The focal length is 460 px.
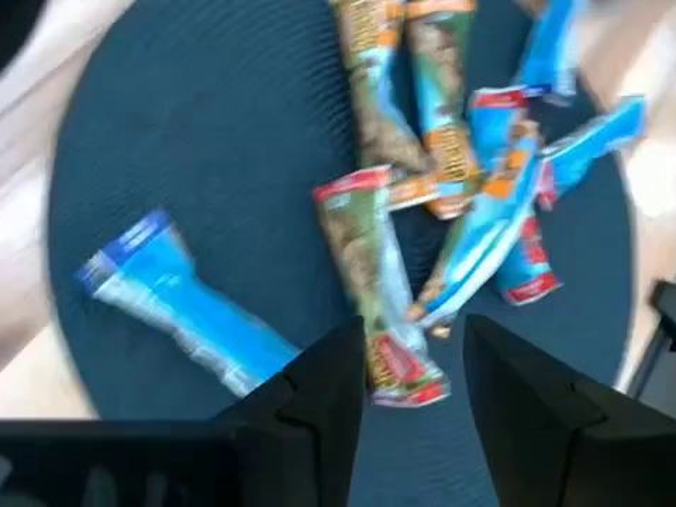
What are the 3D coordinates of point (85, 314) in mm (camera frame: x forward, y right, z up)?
(217, -115, -28)

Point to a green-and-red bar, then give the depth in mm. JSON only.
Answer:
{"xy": [376, 275], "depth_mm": 240}

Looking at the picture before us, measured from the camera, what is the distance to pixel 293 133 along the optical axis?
0.258 meters

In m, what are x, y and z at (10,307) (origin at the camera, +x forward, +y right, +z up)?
(0.210, -0.143, -0.024)

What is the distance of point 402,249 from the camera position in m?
0.274

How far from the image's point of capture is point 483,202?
265 mm

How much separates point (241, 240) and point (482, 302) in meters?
0.155

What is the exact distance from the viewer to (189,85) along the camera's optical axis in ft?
0.794

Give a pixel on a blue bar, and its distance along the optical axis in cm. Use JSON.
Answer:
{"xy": [183, 304], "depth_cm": 20.9}

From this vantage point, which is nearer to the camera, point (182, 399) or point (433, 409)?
point (182, 399)

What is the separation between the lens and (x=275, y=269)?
0.247 meters

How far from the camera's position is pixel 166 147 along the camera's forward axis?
0.771 feet

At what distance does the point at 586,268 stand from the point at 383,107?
0.194 m

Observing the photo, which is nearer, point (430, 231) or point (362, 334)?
point (362, 334)

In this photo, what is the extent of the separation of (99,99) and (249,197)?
84 mm

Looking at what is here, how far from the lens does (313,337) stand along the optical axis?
250 mm

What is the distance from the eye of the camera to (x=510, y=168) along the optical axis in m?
0.270

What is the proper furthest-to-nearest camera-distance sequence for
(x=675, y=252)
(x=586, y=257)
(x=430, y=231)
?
(x=675, y=252)
(x=586, y=257)
(x=430, y=231)

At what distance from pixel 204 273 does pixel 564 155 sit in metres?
0.237
